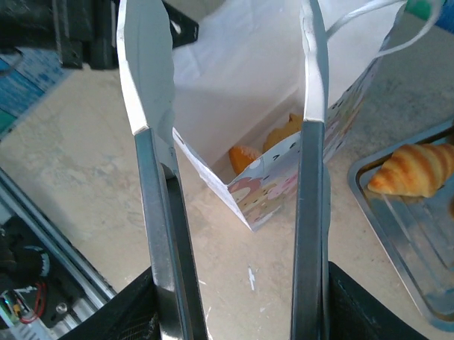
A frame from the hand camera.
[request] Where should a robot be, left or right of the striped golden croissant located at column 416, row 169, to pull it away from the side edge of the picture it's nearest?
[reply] left
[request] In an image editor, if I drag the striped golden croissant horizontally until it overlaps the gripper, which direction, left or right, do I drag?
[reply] left
